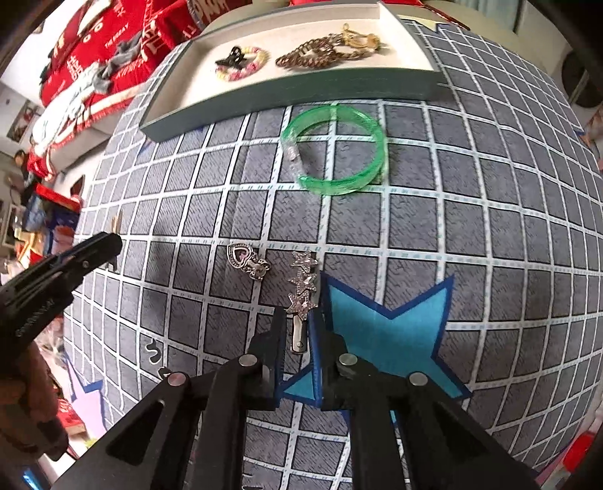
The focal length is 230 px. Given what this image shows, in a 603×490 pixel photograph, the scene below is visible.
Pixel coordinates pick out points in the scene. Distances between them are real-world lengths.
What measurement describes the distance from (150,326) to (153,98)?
10.01 inches

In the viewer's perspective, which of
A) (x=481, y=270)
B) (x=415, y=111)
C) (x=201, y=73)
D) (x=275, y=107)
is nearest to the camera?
(x=481, y=270)

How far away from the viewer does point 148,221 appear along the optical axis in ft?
0.627

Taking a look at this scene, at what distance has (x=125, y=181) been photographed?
0.218 metres

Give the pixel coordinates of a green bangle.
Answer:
[335,149]

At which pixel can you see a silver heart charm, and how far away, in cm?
(247,260), 15.5 cm

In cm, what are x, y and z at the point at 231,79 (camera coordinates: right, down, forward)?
(-7.0, -19.7, 19.4)

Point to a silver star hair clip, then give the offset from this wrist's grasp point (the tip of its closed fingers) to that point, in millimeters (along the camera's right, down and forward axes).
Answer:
[301,288], offset (3, -17, 13)

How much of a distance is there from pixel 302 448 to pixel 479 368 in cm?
13.6

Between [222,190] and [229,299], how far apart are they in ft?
0.277

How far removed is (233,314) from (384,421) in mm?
127

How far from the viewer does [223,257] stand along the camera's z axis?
0.162m

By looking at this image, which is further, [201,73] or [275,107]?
[201,73]

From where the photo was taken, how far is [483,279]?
0.380ft

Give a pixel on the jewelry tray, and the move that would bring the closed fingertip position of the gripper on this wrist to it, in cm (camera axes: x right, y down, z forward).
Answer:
(286, 98), offset (-0.9, -17.2, 3.5)

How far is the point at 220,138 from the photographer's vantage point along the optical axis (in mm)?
186

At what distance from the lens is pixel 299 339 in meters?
0.136

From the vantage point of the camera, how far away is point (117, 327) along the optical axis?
0.603ft

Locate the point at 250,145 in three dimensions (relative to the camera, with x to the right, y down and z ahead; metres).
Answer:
(-0.038, -0.093, 0.175)

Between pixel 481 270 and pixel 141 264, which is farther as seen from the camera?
pixel 141 264

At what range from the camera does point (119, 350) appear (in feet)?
0.588
